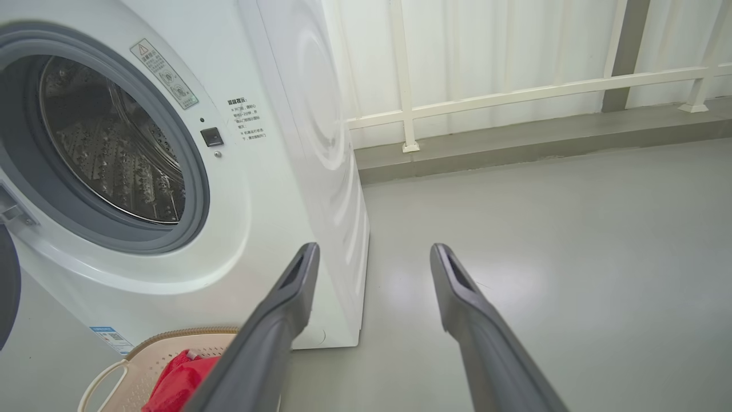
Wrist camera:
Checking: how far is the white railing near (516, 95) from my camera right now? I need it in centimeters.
123.4 cm

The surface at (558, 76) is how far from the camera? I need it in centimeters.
118.4 cm

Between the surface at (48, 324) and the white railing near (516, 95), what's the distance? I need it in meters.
2.007 m

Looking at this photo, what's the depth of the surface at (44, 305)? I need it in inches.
39.6 in

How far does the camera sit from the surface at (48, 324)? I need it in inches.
36.4 in

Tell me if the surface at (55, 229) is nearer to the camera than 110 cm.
yes

